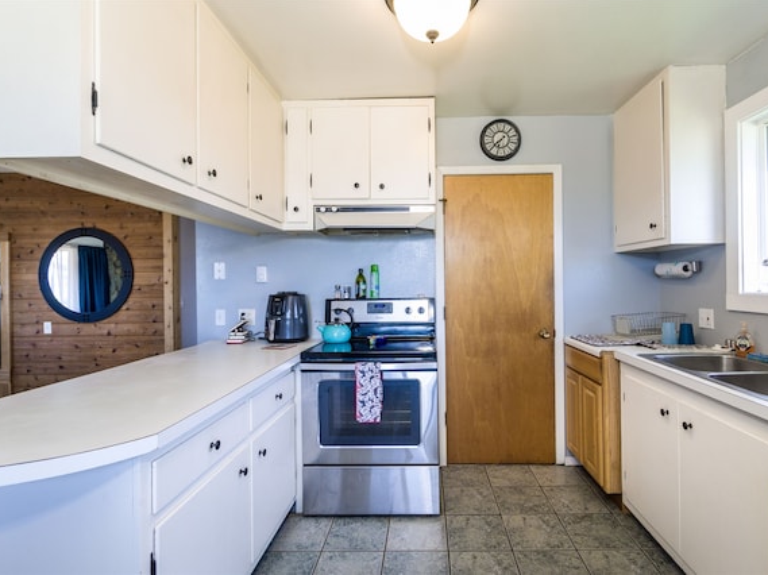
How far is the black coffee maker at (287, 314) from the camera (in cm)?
232.8
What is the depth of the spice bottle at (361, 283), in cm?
253.0
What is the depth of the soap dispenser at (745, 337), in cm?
178.6
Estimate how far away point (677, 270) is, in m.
2.201
